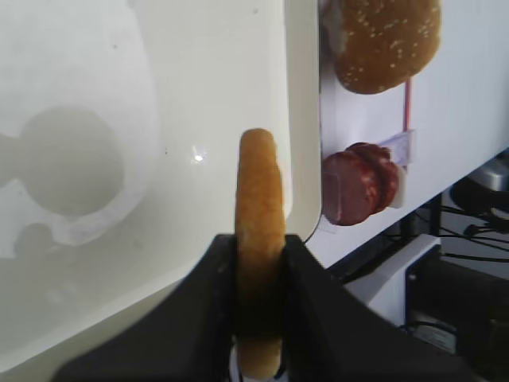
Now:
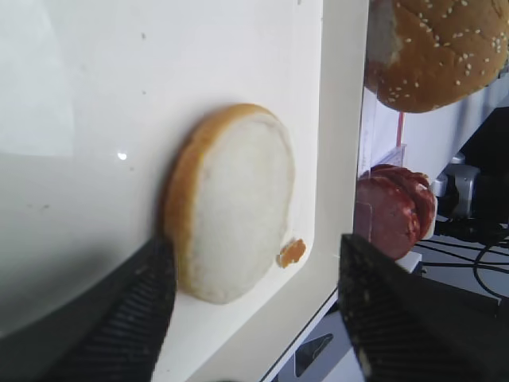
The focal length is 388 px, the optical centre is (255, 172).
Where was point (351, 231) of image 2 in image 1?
[320, 198]
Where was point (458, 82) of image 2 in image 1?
[393, 65]
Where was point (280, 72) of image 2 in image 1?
[237, 63]
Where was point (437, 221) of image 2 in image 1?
[502, 220]
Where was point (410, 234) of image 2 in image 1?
[368, 198]
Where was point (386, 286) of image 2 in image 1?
on the gripper
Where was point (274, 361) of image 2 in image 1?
hidden
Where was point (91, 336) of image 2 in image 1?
on the gripper
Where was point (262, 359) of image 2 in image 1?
hidden
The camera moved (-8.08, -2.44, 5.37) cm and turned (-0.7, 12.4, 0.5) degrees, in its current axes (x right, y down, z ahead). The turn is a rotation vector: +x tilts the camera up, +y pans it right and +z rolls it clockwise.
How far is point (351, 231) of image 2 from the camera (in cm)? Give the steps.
Match in image 1: (320, 198)
Lens distortion: small
Without the rotation = (320, 198) rotated by (0.7, -12.4, -0.5) degrees = (236, 193)
Disparity in x = 236 - 351 = -115 px
Pixels from centre = 236 - 255 = -19 px
Depth = (focal length × move right - pixels from centre × move ahead) / disparity = (388 × (-8.08) - (-19) × 5.37) / (-115) = (-3135.04 - (-102.03)) / (-115) = -3033.01 / (-115) = 26.4 cm
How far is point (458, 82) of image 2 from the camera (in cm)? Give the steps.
Match in image 1: (393, 65)
Lens distortion: small
Without the rotation = (393, 65) rotated by (0.7, -12.4, -0.5) degrees = (303, 65)
Disparity in x = 303 - 458 = -155 px
Pixels from centre = 303 - 255 = 48 px
Depth = (focal length × move right - pixels from centre × move ahead) / disparity = (388 × (-8.08) - 48 × 5.37) / (-155) = (-3135.04 - 257.76) / (-155) = -3392.8 / (-155) = 21.9 cm
